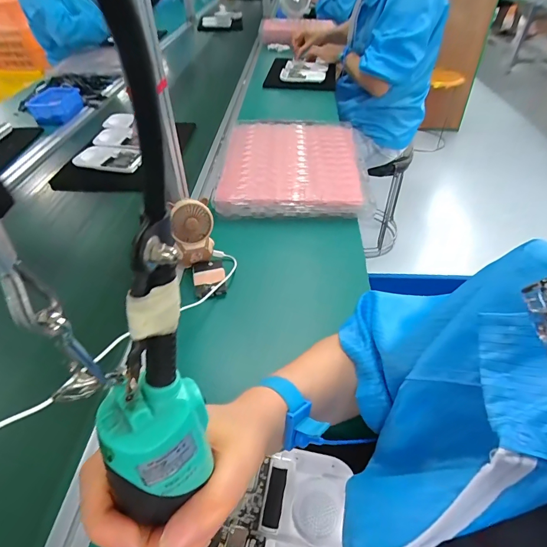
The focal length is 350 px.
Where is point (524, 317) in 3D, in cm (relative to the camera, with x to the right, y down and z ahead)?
(14.4, 2.5, 20.2)

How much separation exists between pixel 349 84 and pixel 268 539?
47.00 inches

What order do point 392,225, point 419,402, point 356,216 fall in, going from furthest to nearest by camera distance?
point 392,225
point 356,216
point 419,402

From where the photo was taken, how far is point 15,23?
6.643 ft

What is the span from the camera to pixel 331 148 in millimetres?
778

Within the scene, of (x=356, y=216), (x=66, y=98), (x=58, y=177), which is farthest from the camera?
(x=66, y=98)

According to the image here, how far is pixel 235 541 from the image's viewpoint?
1.003 feet

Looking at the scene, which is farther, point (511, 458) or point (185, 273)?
point (185, 273)

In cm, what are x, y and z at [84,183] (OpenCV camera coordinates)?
(-40.5, -19.2, 75.5)

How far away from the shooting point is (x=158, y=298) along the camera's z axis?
0.116 m

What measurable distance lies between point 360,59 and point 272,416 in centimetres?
110.0

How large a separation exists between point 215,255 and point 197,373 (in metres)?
0.250

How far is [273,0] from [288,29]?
0.264 meters

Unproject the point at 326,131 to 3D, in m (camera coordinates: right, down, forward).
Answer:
(0.126, -0.339, 0.838)

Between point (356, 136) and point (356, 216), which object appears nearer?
point (356, 216)

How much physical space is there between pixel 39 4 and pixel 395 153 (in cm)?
136.3

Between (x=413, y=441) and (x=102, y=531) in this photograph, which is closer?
(x=102, y=531)

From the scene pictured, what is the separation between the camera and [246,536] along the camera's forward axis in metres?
0.309

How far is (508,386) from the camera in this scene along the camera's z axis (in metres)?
0.192

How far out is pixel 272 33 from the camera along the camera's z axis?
4.865 feet

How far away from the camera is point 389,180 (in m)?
1.429

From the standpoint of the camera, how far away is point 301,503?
33.3cm

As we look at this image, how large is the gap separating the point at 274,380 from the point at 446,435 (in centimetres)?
13.1
